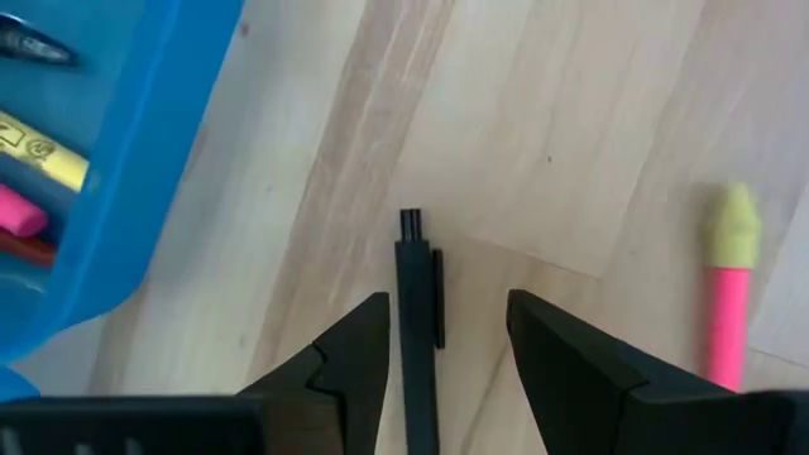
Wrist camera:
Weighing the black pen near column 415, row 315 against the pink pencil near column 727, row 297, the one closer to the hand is the black pen.
